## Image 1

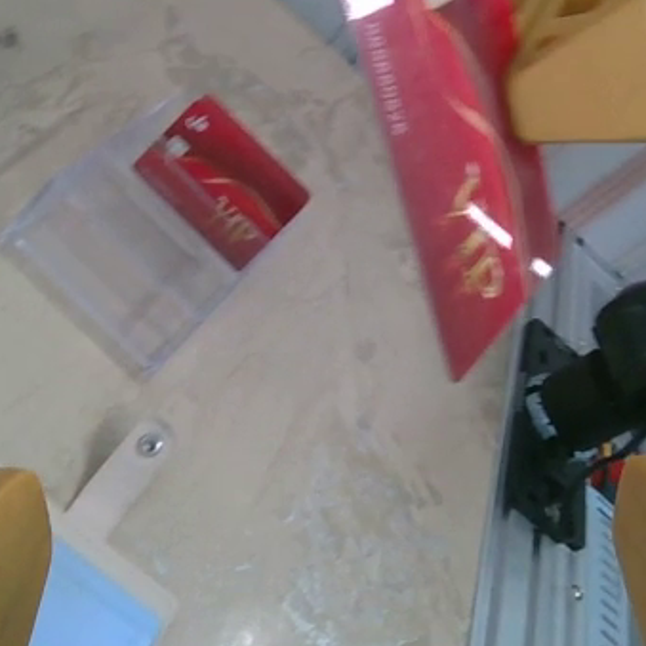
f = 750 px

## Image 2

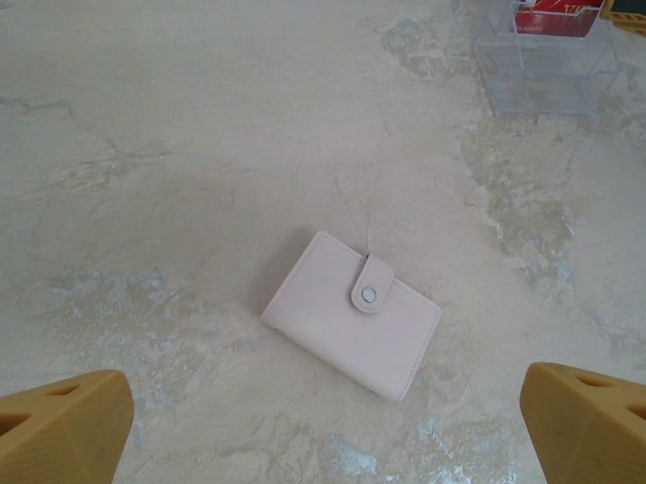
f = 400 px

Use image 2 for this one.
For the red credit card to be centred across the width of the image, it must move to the left.
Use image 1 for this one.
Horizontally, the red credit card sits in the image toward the left.
